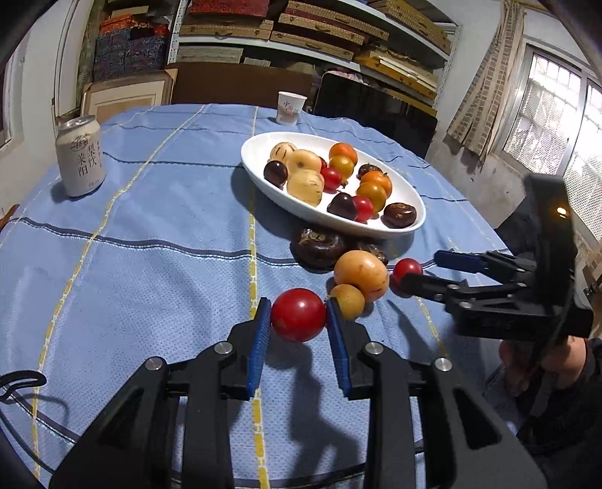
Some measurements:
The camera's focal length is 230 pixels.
Identify whichever of the spot at (436, 177) and the spot at (134, 289) lies farther from the camera.
Answer: It's the spot at (436, 177).
What's farther from the viewpoint: the spot at (487, 268) or the spot at (226, 319)?
Answer: It's the spot at (487, 268).
distance camera the spot at (452, 300)
Answer: Estimated at 127 mm.
